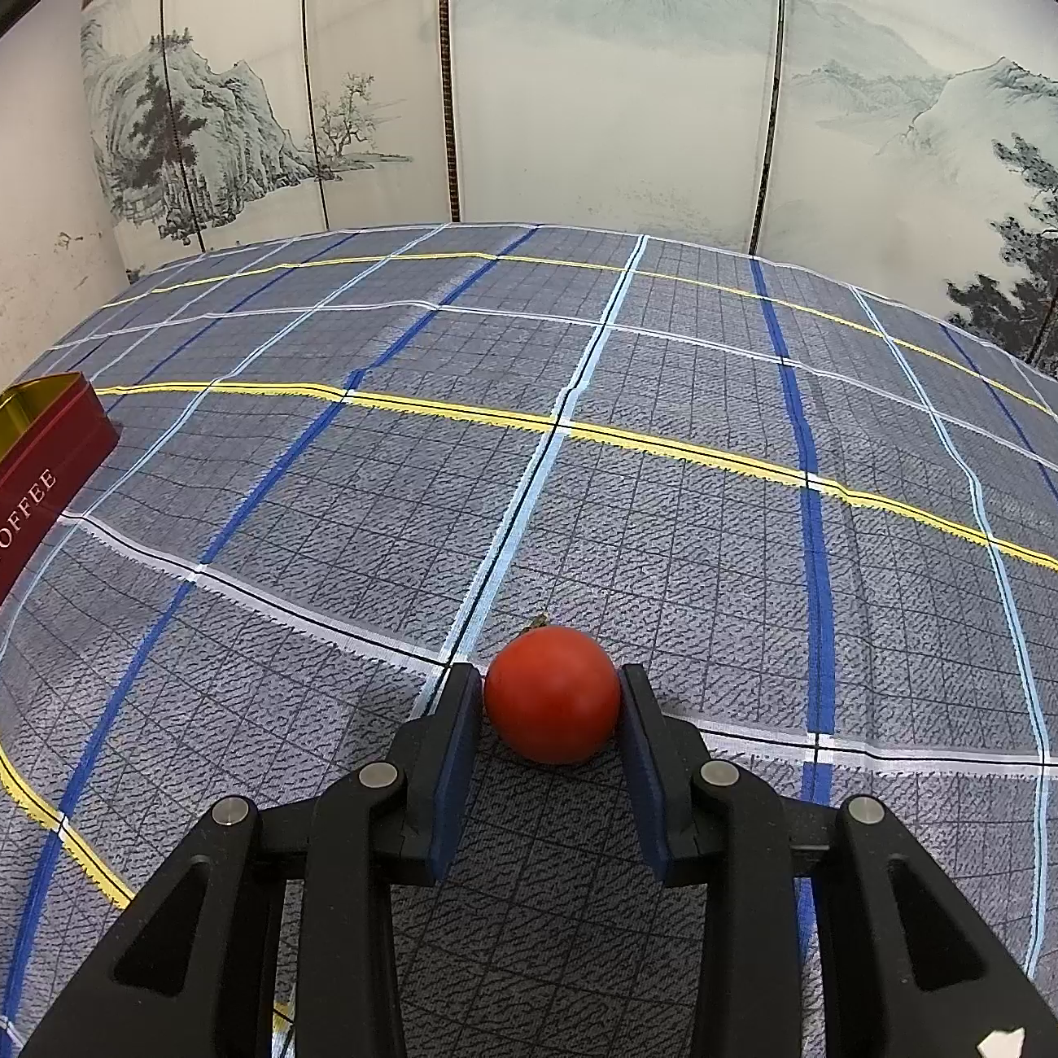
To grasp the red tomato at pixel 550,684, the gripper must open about 0.030 m.
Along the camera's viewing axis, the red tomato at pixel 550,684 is 0.101 m out.
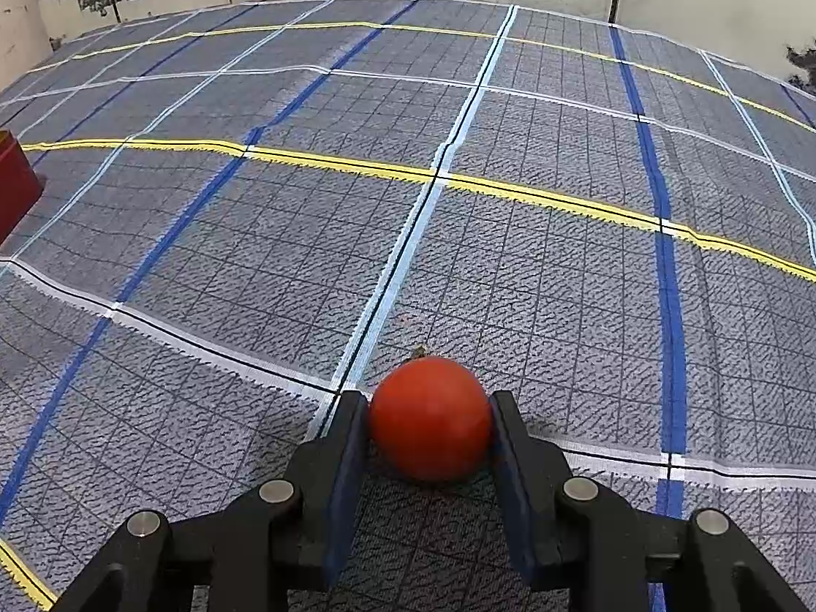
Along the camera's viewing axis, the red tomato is 0.101 m out.
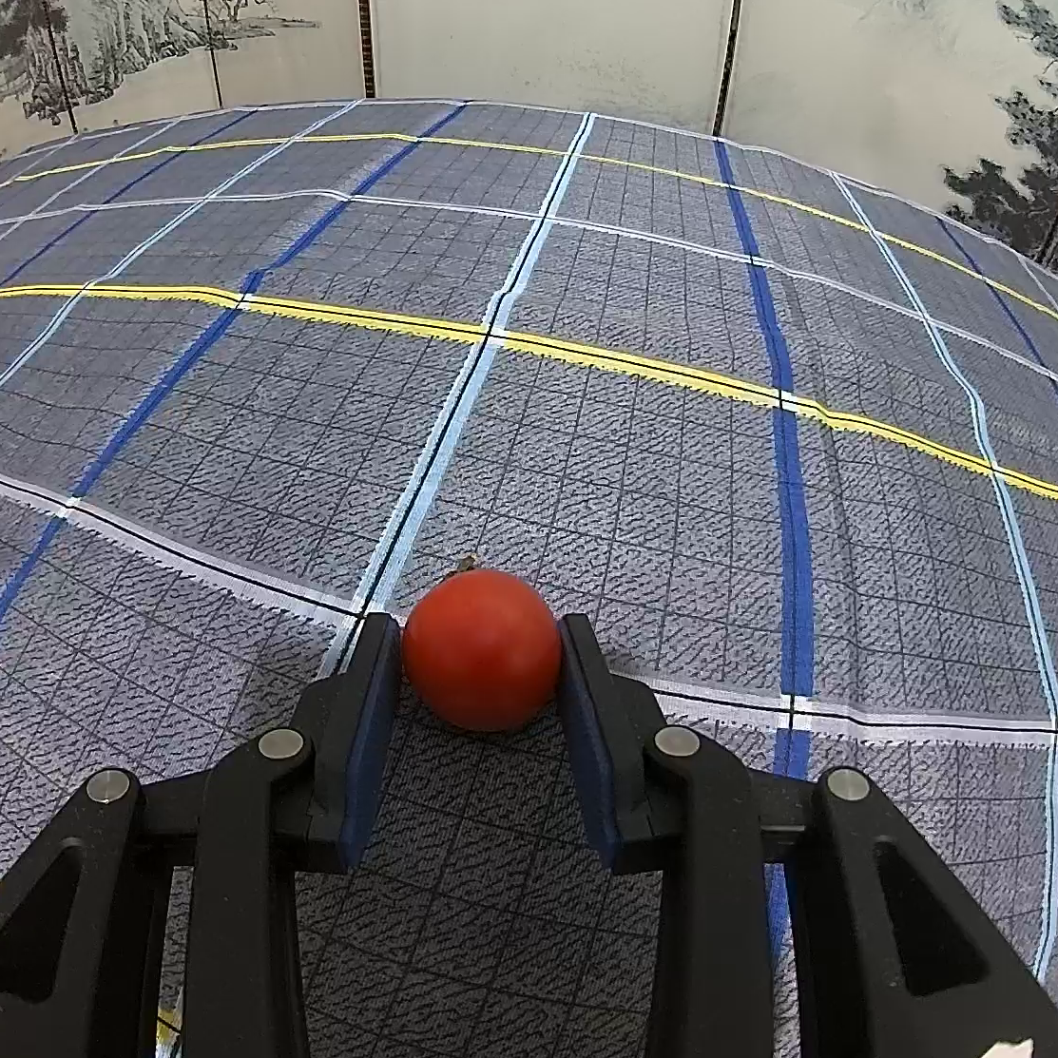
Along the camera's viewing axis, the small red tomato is 0.101 m out.
